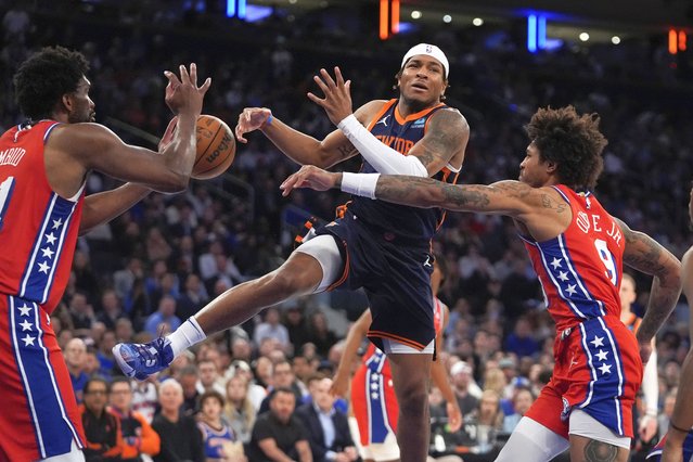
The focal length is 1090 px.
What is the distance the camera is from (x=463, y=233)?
20.0 meters

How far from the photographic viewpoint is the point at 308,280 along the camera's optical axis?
19.0 feet

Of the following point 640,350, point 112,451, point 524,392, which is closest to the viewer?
point 640,350

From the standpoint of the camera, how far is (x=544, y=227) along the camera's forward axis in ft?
17.3

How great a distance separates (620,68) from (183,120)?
85.1 feet

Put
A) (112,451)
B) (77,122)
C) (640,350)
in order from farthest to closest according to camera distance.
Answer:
(112,451), (640,350), (77,122)

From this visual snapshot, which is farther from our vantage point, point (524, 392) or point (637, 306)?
point (637, 306)

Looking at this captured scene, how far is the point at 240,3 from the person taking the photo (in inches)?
1092

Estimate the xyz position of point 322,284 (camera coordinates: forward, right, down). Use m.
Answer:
(5.91, -0.13, 0.29)

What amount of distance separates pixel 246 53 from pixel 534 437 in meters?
18.9

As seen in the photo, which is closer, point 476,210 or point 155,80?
point 476,210

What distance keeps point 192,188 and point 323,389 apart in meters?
7.37

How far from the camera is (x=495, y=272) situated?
19.5 metres

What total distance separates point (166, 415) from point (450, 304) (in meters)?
8.61

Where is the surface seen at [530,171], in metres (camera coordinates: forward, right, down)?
(5.57, 0.94, -0.30)

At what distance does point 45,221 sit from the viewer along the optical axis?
4625 millimetres

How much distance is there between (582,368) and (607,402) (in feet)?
0.66

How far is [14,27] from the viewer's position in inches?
747

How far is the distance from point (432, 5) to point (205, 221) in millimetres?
13816

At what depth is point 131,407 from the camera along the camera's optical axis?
34.4 feet

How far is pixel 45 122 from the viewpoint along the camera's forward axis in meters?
4.79

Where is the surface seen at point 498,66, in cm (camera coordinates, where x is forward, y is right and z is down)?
(2755, 383, -414)

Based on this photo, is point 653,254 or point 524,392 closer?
point 653,254
